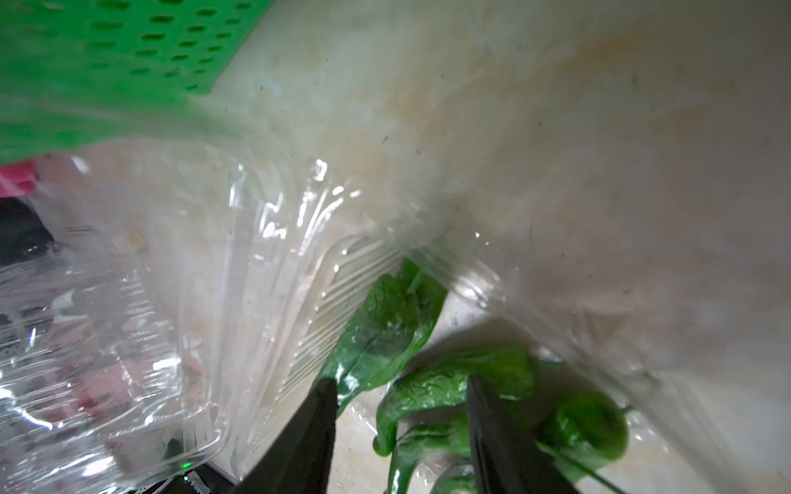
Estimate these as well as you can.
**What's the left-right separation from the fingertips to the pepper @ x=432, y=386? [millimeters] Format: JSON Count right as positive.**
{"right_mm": 15}

